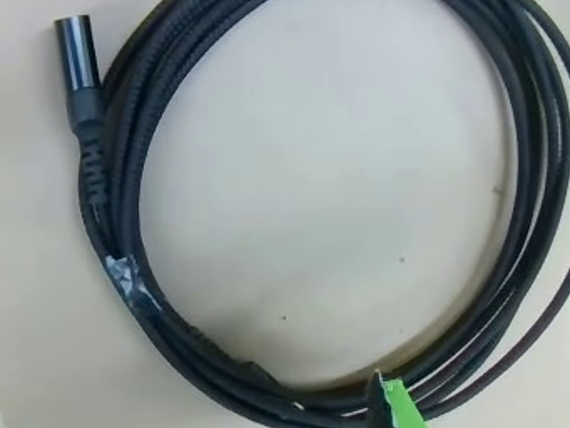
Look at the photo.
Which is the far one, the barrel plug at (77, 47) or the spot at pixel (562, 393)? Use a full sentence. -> In this photo, of the barrel plug at (77, 47) and the spot at pixel (562, 393), the more distant one is the spot at pixel (562, 393).
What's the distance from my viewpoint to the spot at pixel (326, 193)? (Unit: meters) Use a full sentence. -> From the viewpoint of this photo, the spot at pixel (326, 193) is 0.199 meters away.
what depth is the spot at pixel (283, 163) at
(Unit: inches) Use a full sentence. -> Looking through the camera, the spot at pixel (283, 163) is about 7.6 inches away.
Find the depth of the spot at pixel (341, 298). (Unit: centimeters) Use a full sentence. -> The distance between the lens and the spot at pixel (341, 298) is 20.9 centimeters.
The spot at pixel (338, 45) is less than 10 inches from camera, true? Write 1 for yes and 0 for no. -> 1
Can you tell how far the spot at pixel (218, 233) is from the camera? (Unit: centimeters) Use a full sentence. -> The spot at pixel (218, 233) has a depth from the camera of 19.4 centimeters.
